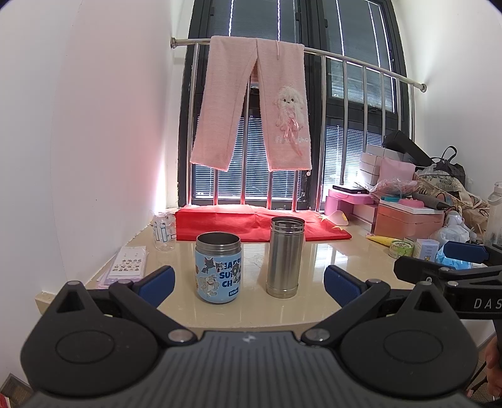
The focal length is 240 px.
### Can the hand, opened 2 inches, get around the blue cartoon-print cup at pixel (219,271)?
no

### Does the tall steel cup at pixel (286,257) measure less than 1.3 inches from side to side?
no

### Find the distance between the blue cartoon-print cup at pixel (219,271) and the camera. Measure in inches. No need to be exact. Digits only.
14

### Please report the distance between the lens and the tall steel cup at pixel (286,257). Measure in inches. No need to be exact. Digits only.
16

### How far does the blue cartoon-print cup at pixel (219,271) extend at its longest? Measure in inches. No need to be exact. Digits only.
5

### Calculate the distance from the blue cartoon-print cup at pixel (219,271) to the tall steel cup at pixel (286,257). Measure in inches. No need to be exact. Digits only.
5

